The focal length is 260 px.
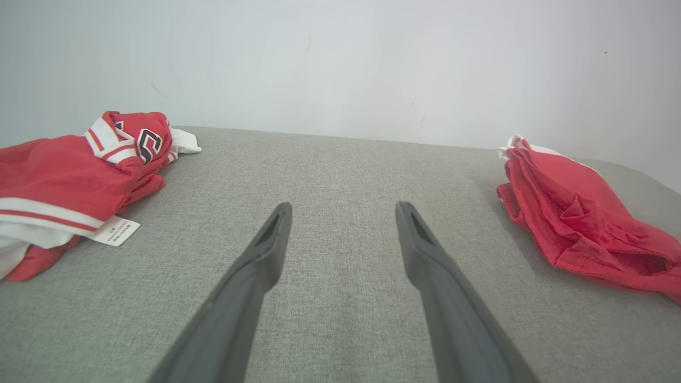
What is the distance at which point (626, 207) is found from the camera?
1.084 ft

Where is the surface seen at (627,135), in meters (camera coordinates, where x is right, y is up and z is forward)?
(0.773, 0.187, 0.651)

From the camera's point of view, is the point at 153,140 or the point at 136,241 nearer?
the point at 136,241

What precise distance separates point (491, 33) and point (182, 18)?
618 mm

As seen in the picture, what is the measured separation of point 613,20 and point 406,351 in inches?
31.79

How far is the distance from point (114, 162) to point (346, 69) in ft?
1.51

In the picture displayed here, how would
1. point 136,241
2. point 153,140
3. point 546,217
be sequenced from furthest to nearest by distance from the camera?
1. point 153,140
2. point 546,217
3. point 136,241

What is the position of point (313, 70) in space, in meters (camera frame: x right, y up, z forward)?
(-0.061, 0.282, 0.535)

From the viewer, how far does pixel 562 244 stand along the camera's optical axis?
225 millimetres

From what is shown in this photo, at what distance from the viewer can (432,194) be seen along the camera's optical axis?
30.0 cm

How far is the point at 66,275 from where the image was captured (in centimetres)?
17.8

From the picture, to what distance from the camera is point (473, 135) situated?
634mm

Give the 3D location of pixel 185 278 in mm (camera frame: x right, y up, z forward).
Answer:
(-117, -56, 187)

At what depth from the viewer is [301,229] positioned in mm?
234

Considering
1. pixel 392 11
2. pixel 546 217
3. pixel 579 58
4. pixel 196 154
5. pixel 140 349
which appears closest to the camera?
pixel 140 349

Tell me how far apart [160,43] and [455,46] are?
601mm

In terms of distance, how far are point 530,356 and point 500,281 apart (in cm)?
5.9

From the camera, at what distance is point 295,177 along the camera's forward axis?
300mm

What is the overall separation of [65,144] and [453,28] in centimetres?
63.4

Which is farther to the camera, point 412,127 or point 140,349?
point 412,127

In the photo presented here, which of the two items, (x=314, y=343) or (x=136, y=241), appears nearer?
(x=314, y=343)

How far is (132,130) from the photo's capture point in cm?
25.3

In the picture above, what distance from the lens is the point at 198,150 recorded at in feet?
1.10
